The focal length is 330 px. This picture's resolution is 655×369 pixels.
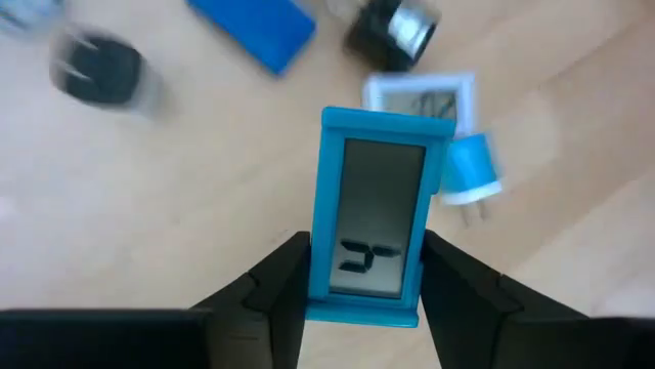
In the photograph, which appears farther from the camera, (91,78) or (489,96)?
(489,96)

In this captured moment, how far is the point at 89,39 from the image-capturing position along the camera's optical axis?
13.1cm

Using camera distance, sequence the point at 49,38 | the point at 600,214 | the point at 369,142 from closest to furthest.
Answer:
the point at 369,142 → the point at 49,38 → the point at 600,214

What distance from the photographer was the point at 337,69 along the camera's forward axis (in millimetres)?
198

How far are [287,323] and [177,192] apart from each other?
134mm

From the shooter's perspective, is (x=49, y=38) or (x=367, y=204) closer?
(x=367, y=204)

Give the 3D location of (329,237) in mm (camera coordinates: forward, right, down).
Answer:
(88, 0, 13)

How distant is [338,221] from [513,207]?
187 millimetres

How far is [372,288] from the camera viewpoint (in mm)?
94

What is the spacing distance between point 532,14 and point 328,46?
0.491ft

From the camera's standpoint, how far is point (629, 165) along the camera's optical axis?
0.820 ft

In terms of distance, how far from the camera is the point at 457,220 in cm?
21.8

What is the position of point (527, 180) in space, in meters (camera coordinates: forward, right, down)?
(0.230, 0.138, -0.005)

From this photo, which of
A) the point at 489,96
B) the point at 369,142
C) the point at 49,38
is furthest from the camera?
the point at 489,96

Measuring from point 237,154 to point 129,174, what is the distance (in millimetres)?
57

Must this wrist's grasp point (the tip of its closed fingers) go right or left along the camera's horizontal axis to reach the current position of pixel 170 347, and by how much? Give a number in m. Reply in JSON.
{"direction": "left", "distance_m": 0.028}

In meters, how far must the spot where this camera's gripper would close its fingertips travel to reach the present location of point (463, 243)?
0.14

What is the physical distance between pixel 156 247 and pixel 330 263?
5.09 inches

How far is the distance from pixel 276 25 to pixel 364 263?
0.458ft

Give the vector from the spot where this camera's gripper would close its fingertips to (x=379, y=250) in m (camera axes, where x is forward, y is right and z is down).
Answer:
(-0.019, 0.003, -0.002)

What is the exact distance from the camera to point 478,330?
0.07 m

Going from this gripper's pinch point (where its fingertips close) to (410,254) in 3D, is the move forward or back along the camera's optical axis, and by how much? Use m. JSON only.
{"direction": "back", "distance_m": 0.018}

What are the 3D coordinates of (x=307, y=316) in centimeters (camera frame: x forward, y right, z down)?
(9.2, -0.6, 3.6)

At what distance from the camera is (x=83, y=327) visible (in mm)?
35

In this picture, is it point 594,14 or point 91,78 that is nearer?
point 91,78

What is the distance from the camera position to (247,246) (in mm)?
189

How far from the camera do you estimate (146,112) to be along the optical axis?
0.576ft
